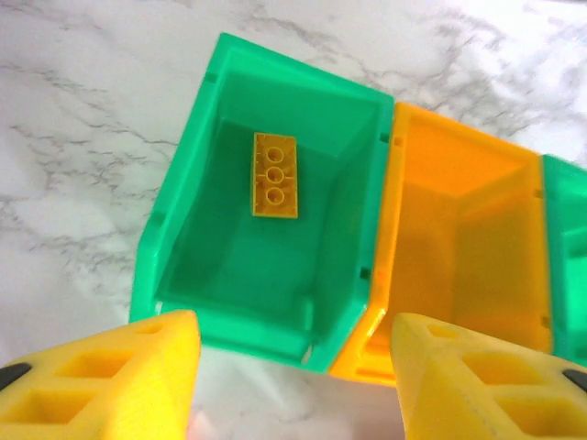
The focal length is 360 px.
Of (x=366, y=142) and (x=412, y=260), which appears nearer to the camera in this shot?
(x=366, y=142)

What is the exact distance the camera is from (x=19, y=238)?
22.6cm

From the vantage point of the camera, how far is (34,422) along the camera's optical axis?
0.06 m

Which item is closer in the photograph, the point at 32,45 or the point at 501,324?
the point at 501,324

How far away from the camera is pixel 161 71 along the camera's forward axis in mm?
287

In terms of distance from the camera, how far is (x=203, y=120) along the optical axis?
19.7cm

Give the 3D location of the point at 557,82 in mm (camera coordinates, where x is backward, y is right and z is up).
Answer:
(-418, 312, 160)

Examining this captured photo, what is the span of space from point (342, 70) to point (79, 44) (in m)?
0.22

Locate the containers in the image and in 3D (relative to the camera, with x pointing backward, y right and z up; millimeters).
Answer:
[381,211], at (-211, 52, 4)

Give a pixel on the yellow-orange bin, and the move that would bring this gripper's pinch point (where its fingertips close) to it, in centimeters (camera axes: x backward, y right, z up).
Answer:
[459,238], offset (-21.4, 14.3, 1.2)

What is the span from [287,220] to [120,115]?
0.15 metres

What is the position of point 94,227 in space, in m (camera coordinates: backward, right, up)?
(-0.240, -0.133, -0.006)

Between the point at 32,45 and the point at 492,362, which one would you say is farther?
the point at 32,45

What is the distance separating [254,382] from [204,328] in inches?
2.49

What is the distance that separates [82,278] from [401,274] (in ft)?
0.76

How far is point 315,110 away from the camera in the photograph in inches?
9.94

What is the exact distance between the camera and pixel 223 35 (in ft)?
0.71

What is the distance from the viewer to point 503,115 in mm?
378

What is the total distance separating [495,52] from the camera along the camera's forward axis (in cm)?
40.4
